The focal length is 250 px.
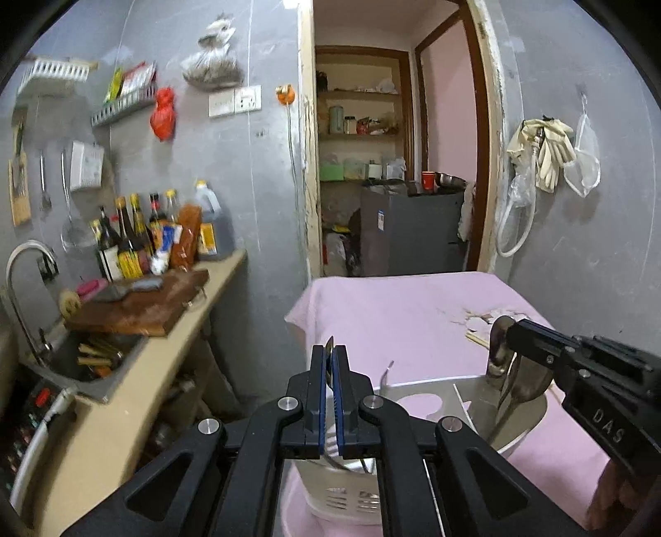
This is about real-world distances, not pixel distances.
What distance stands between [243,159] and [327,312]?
559 mm

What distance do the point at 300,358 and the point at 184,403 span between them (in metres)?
0.518

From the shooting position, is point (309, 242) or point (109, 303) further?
point (309, 242)

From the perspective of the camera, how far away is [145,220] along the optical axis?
0.727 meters

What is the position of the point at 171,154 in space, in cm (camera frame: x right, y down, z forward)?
(-51.6, -44.7, 64.6)

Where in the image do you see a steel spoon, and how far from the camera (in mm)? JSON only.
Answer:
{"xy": [498, 345], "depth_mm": 138}

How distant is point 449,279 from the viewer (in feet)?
1.878

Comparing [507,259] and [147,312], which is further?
[507,259]

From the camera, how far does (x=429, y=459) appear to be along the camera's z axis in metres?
0.062

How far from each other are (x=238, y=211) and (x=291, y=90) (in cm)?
42.7

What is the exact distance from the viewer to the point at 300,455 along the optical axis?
0.066 meters

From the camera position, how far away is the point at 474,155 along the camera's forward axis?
106.0 cm

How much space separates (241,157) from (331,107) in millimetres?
1464

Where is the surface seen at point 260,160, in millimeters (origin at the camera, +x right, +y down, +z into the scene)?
(-202, -394, 697)

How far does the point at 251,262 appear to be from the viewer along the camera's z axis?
843 mm

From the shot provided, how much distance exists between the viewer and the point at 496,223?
2.637 ft

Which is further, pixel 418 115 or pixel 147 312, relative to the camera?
pixel 418 115

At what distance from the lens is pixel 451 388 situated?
0.543 ft
